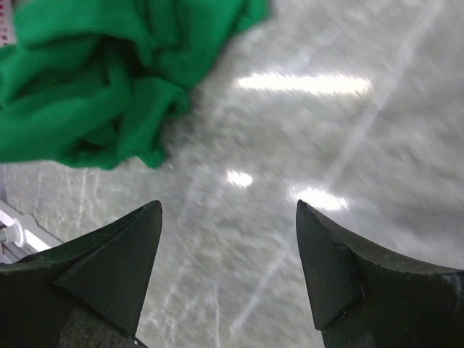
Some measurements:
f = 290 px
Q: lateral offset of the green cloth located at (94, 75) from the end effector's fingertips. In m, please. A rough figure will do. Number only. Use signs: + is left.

0.11

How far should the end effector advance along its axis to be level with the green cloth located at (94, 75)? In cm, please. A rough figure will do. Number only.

11

